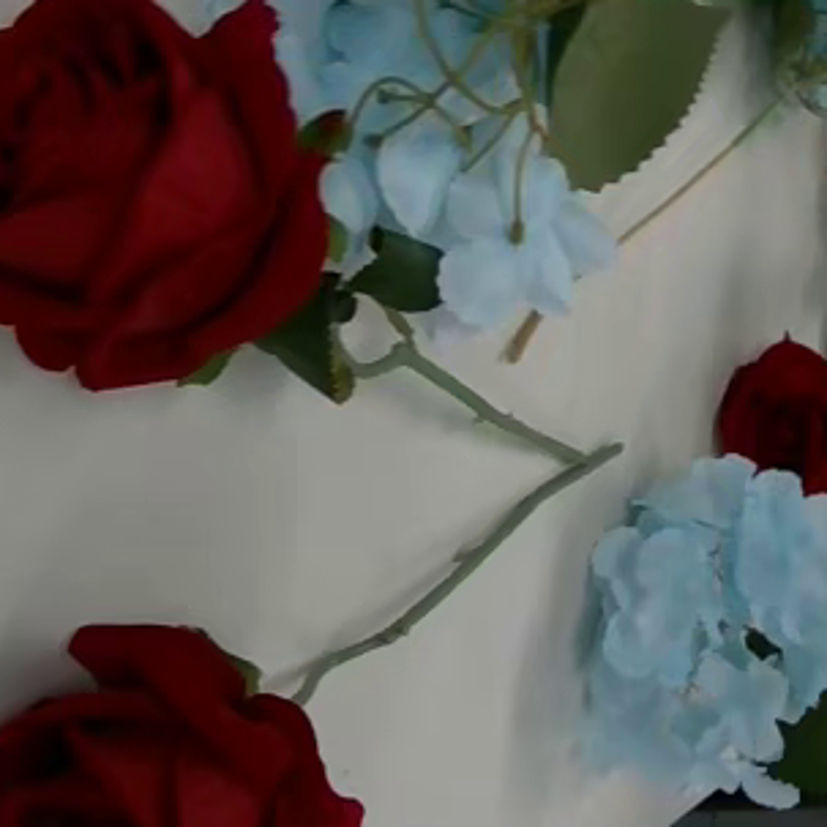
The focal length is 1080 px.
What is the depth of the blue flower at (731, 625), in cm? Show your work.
Actual size ≈ 16.1 cm
Opposite edges: (724, 791), (739, 458)
Size in the image = √((739 - 724)² + (791 - 458)²) = 333 px
Depth = focal length · actual size / size in the image = 1080 · 16.1 / 333 = 52.2 cm
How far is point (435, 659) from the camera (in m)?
0.415
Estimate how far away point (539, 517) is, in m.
0.461
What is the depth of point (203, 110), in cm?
20.5
